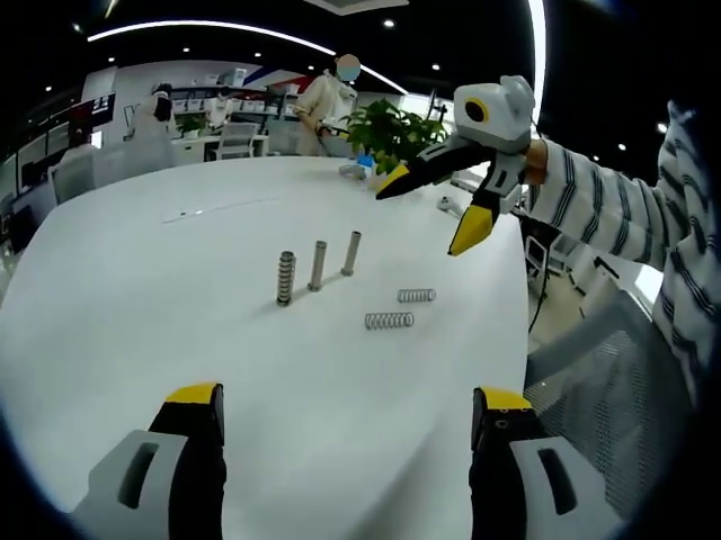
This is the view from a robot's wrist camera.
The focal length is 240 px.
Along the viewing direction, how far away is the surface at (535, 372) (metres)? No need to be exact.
It's about 0.23 metres away.
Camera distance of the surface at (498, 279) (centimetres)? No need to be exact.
The surface at (498, 279) sits about 42 centimetres away.
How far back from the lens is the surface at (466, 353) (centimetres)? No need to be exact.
About 24 centimetres from the camera.
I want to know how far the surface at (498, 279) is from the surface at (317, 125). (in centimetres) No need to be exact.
144 centimetres or so.
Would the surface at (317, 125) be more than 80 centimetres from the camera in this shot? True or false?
True
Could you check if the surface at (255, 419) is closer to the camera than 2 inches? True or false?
False
